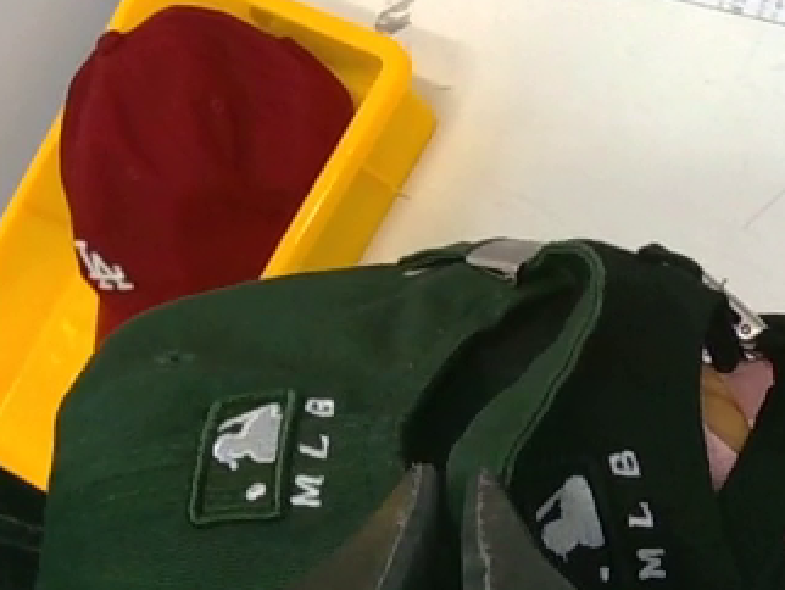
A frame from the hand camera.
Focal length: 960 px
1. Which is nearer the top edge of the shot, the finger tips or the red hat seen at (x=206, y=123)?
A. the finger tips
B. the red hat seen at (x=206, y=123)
B
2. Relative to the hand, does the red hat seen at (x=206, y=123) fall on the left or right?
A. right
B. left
B
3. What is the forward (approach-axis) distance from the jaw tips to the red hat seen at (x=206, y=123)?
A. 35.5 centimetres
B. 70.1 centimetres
A
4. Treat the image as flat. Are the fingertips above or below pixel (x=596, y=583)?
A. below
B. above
B
